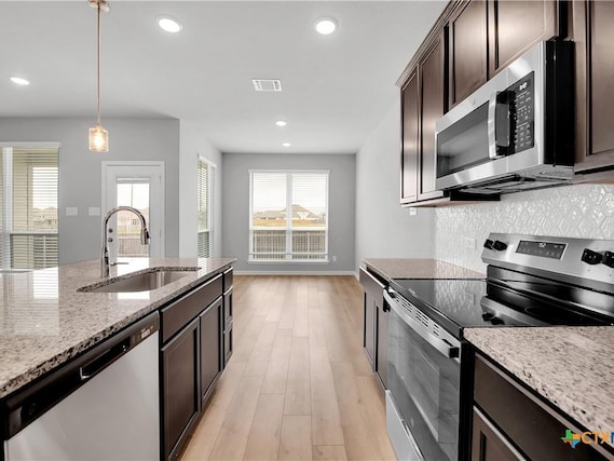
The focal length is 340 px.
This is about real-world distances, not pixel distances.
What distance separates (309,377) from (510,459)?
2.01 metres

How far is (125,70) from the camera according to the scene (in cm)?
335

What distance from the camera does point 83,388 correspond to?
944 millimetres

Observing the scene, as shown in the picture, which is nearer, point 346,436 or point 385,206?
point 346,436

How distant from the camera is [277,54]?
298 centimetres

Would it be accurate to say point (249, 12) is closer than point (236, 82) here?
Yes

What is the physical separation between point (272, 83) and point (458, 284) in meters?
2.85

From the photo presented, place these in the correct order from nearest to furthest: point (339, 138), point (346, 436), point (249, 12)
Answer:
point (346, 436) → point (249, 12) → point (339, 138)

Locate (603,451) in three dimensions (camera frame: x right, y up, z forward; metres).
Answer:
(0.48, -0.36, 0.55)

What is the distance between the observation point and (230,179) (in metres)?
7.46

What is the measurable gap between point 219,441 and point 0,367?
4.77 ft

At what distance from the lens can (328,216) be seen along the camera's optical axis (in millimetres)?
7482

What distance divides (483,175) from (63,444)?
1622mm

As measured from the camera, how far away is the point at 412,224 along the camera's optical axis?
359 centimetres

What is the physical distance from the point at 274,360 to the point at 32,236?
14.9ft

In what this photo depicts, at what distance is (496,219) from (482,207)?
190mm

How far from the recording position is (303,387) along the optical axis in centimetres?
250

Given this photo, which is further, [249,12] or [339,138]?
[339,138]

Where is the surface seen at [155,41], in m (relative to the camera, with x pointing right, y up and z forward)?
(-1.23, 1.54, 2.79)

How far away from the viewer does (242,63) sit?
10.4 feet

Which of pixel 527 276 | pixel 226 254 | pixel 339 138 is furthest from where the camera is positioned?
pixel 226 254

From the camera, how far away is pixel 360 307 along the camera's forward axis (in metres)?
4.75

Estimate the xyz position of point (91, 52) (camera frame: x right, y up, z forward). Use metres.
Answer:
(-1.90, 1.57, 3.02)
